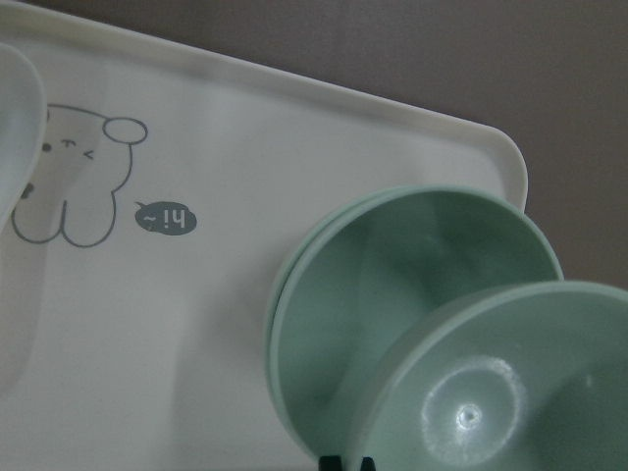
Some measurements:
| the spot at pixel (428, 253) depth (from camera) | 9in |
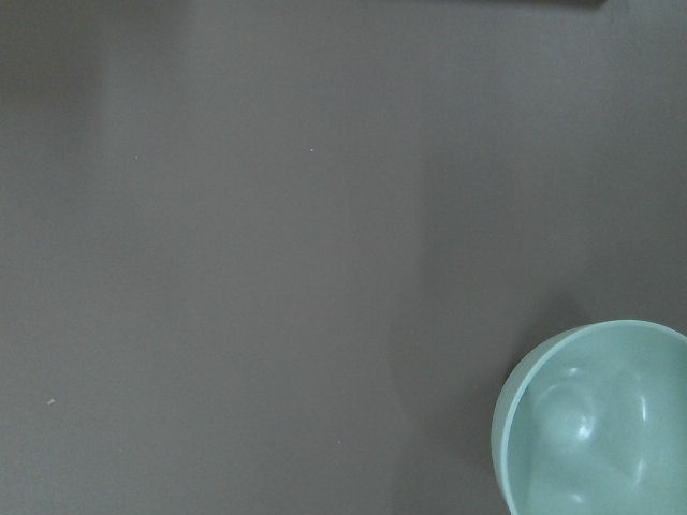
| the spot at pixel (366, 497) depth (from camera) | 11in |
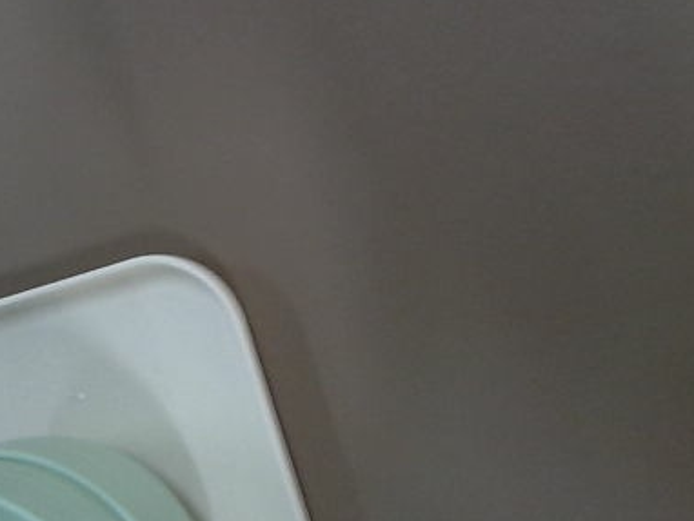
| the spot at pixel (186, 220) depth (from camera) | 12in |
